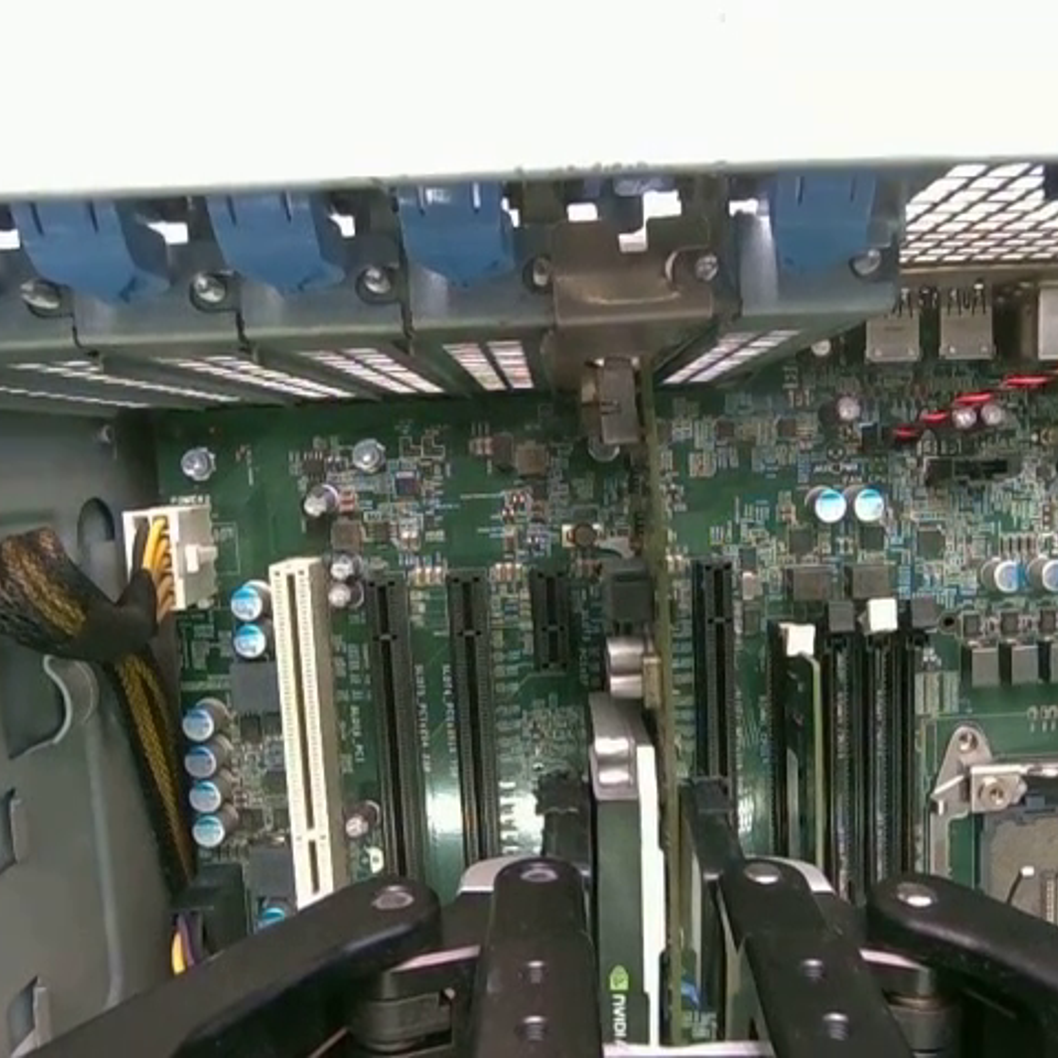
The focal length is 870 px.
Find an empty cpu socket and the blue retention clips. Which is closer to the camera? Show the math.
Empty cpu socket: pixel (1052, 827), depth ≈ 23.1 cm
Blue retention clips: pixel (450, 234), depth ≈ 9.5 cm
Comparison: 9.5 < 23.1
Closer: blue retention clips
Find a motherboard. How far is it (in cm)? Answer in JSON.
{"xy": [955, 497], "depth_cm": 22.4}
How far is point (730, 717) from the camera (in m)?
0.223
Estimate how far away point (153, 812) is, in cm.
21.3
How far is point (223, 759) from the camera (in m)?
0.217
